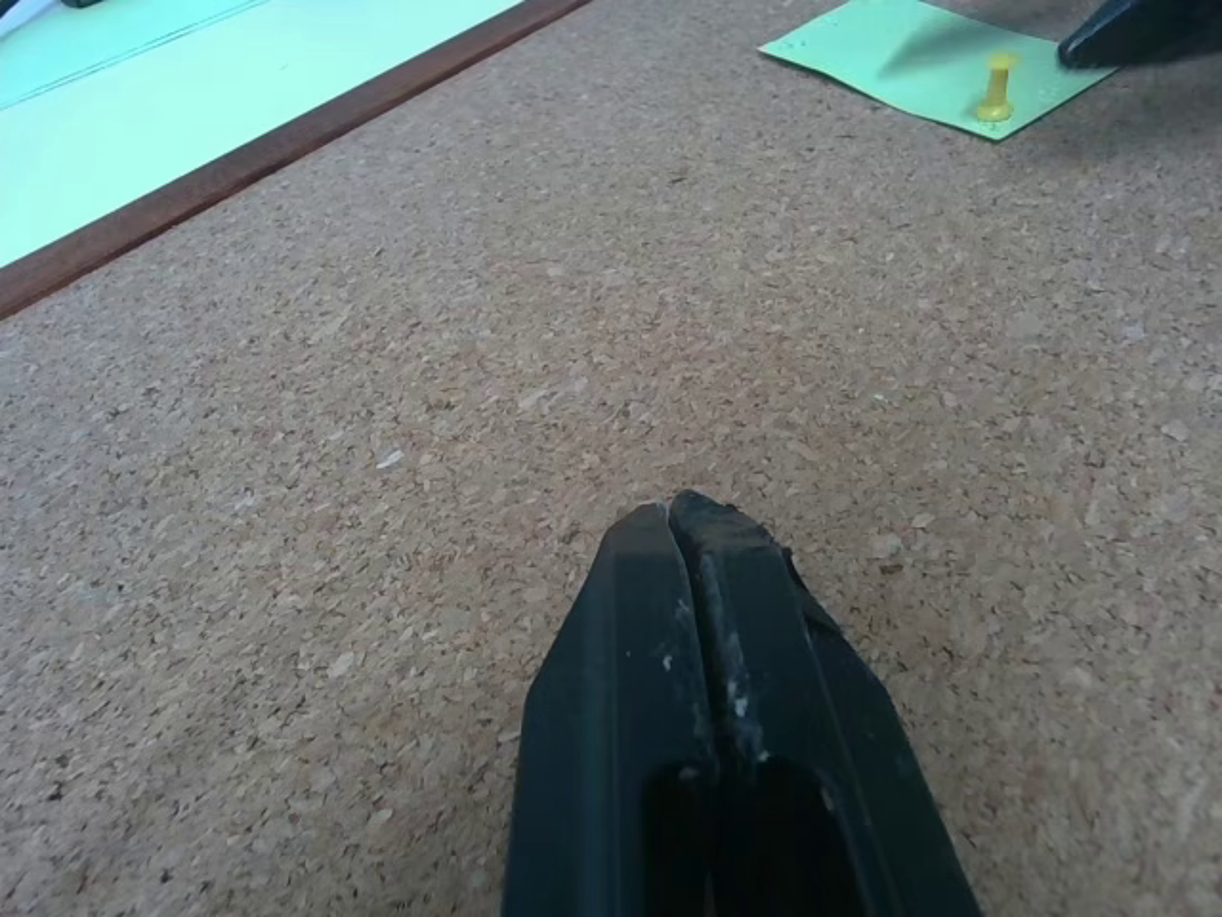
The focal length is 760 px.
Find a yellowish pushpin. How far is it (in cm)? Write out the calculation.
Pixel: (995, 109)
Endpoints: (993, 122), (999, 53)
Apparent size = sqrt((999 - 993)^2 + (122 - 53)^2) = 69 px
Actual size ≈ 1.6 cm
Distance = focal length * actual size / apparent size = 760 * 1.6 / 69 = 17.6 cm
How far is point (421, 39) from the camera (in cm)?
25.6
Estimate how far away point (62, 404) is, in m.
0.144
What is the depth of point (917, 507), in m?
0.107
